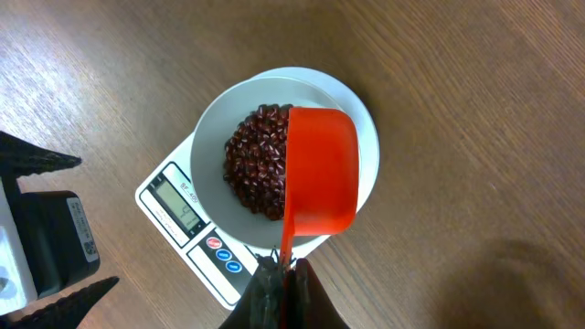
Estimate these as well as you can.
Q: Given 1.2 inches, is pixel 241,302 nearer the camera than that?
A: no
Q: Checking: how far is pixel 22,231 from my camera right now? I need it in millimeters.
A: 111 millimeters
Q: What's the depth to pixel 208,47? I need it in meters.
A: 0.296 meters
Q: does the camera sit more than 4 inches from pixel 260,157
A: yes
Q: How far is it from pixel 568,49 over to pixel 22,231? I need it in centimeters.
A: 40.0 centimeters
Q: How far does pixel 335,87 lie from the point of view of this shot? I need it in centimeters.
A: 24.5 centimeters
